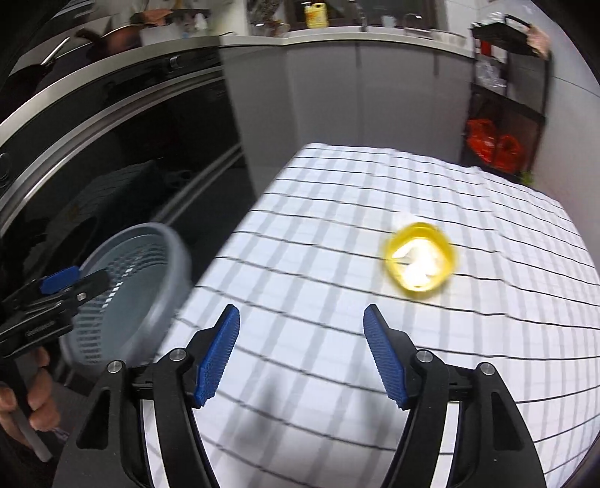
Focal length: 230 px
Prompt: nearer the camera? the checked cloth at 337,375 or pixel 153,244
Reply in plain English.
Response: Weighing the checked cloth at 337,375 against pixel 153,244 for camera distance, the nearer is the checked cloth at 337,375.

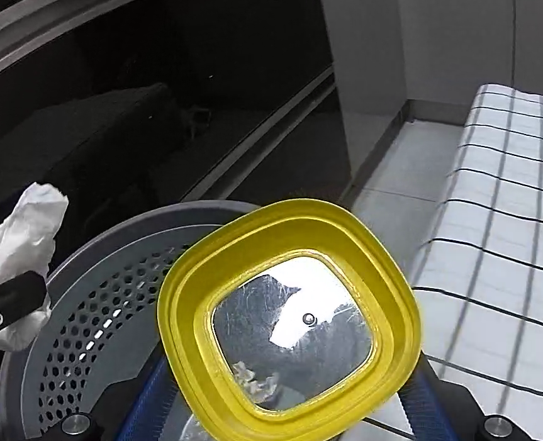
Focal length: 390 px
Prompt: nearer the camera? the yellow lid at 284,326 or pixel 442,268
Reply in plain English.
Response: Weighing the yellow lid at 284,326 against pixel 442,268 for camera distance, the nearer is the yellow lid at 284,326.

